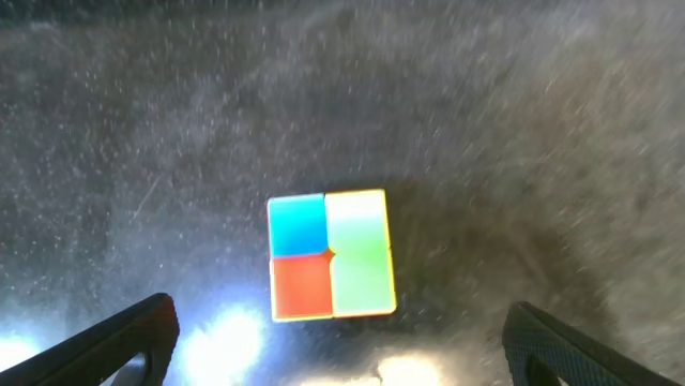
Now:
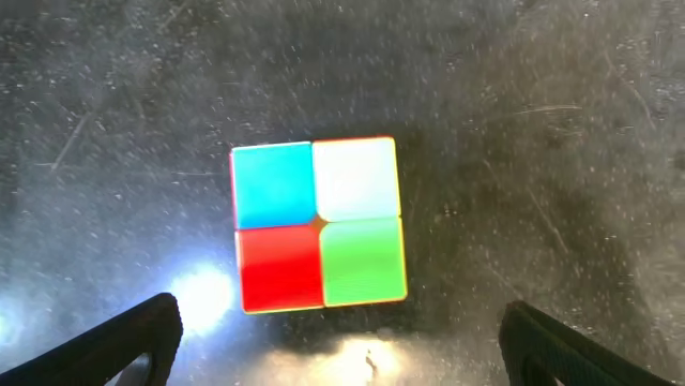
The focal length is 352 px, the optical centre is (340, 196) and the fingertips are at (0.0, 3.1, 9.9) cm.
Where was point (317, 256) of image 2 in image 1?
[328, 278]
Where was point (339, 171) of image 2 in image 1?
[344, 215]
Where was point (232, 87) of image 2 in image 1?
[268, 151]
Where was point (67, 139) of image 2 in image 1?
[146, 193]
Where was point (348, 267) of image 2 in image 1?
[350, 286]
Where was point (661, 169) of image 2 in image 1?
[624, 211]
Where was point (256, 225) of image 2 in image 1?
[285, 255]
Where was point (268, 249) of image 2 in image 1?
[293, 273]
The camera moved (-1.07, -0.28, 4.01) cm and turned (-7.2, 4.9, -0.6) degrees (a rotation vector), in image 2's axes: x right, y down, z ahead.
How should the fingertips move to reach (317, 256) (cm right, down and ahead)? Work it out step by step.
Match in image 1: (328, 278)
Lens distortion: small
Corrected for the turn = (328, 278) rotated by (7.2, -4.9, 0.6) degrees = (298, 233)
Disparity in y = 233 - 256 = -23 px
Pixels from centre = 233 - 196 = 37 px
Depth = (focal length × move down - pixels from centre × move ahead) / disparity = (352 × (-0.28) - 37 × 4.01) / (-23) = (-98.56 - 148.37) / (-23) = -246.93 / (-23) = 10.7 cm
Right of the camera = (x - centre x) × depth / focal length = (317 - 340) × 10.7 / 352 = -0.7 cm
Down from the camera = (y - centre y) × depth / focal length = (256 - 196) × 10.7 / 352 = 1.8 cm
From the fingertips = (right, down, depth) - fingertips = (-0.7, 1.8, 10.7) - (0.0, 3.1, 9.9) = (-0.7, -1.3, 0.8) cm
Would the fingertips close on that exact spot? maybe
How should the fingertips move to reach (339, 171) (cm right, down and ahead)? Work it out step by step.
Match in image 1: (344, 215)
Lens distortion: small
Corrected for the turn = (344, 215) rotated by (7.2, -4.9, 0.6) degrees = (314, 171)
Disparity in x = 314 - 339 = -25 px
Pixels from centre = 314 - 340 = -26 px
Depth = (focal length × move right - pixels from centre × move ahead) / disparity = (352 × (-1.07) - (-26) × 4.01) / (-25) = (-376.64 - (-104.26)) / (-25) = -272.38 / (-25) = 10.9 cm
Right of the camera = (x - centre x) × depth / focal length = (339 - 340) × 10.9 / 352 = 0.0 cm
Down from the camera = (y - centre y) × depth / focal length = (171 - 196) × 10.9 / 352 = -0.8 cm
From the fingertips = (right, down, depth) - fingertips = (0.0, -0.8, 10.9) - (0.0, 3.1, 9.9) = (0.0, -3.9, 1.0) cm
Would the fingertips close on that exact spot? no
